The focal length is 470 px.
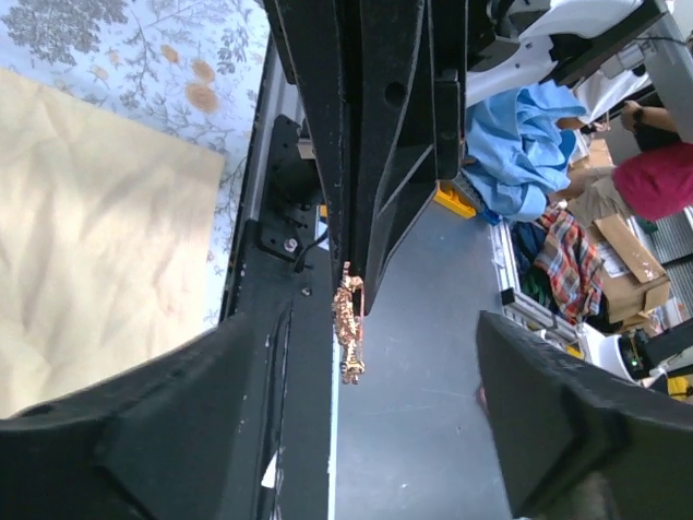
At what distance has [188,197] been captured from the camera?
462 mm

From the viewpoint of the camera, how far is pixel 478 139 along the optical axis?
2.704 feet

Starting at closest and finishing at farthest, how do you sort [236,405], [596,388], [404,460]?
[596,388] < [236,405] < [404,460]

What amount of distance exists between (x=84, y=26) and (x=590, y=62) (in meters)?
0.496

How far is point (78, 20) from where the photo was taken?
458mm

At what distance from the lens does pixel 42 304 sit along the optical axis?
13.45 inches

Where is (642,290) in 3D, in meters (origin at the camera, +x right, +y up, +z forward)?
(0.828, -0.084, 1.258)

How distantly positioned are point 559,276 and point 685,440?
1.267 m

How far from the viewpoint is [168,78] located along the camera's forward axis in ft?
1.660

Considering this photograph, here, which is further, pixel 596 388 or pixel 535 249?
pixel 535 249

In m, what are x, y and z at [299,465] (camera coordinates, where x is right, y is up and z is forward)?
(-0.042, -0.187, 0.425)

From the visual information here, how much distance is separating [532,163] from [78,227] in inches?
28.37

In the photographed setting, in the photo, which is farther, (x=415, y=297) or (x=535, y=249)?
(x=535, y=249)

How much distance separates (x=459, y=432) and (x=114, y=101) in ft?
1.783

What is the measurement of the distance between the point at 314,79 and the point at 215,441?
11.9 centimetres

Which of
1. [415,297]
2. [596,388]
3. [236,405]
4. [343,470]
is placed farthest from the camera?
[415,297]

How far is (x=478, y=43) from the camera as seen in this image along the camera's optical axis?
0.884ft

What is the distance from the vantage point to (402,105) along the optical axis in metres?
0.159

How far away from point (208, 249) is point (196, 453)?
37.1cm

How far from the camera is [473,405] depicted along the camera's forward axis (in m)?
0.643

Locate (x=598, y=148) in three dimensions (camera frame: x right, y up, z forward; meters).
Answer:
(1.798, 0.797, 3.233)

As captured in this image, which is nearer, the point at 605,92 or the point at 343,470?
the point at 343,470

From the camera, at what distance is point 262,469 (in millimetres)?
402
